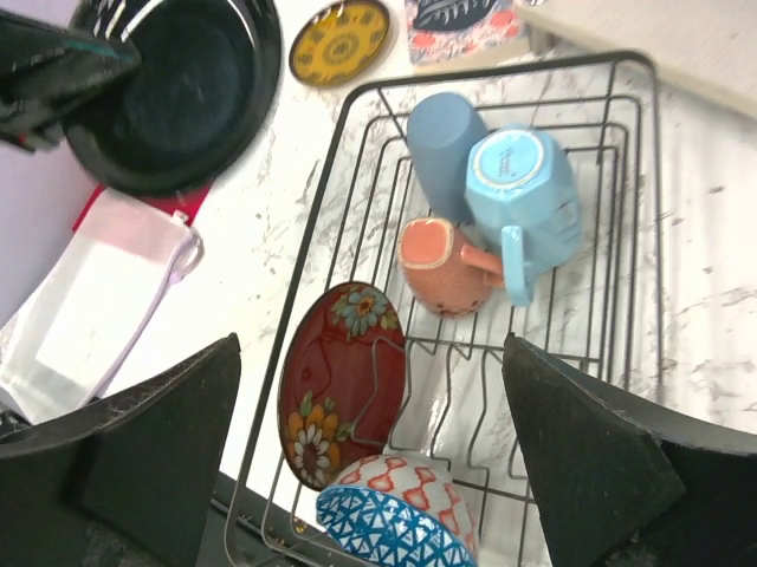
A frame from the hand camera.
> Which way should the light-blue cup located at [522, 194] slide to get farther from the centre of the photo, left or right?
Right.
> To separate the salmon-pink mug from the gripper, is it good advice to move the salmon-pink mug toward the camera image's right?
Yes.
